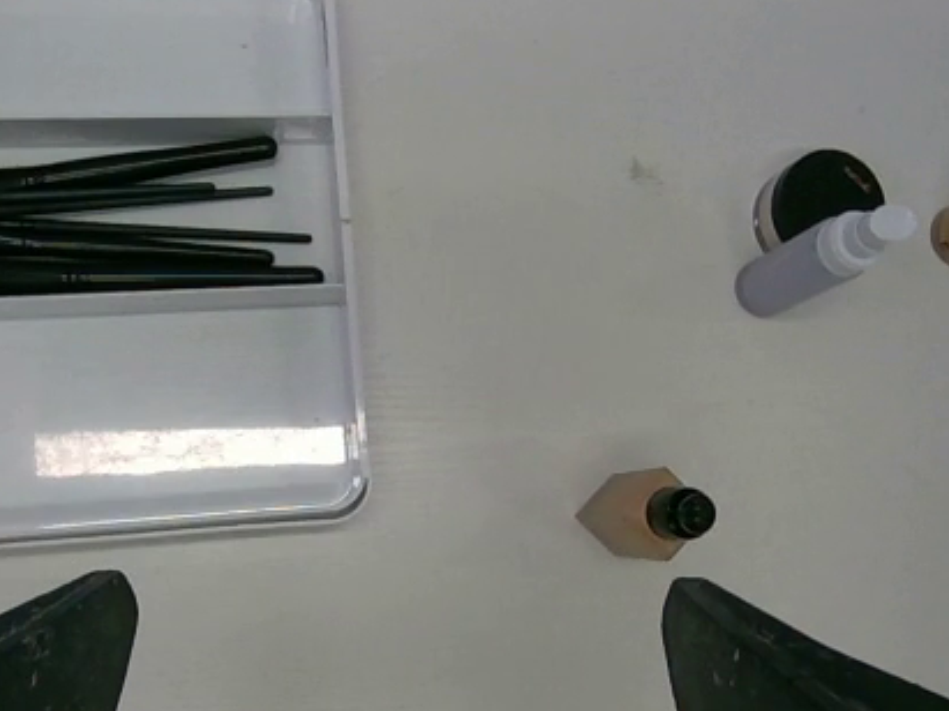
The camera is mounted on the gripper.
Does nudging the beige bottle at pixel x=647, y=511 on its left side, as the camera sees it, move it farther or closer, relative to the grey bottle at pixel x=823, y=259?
closer
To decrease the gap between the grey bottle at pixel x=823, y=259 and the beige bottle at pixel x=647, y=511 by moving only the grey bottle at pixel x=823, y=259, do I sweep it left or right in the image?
left
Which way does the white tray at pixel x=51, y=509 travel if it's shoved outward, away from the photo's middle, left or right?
left
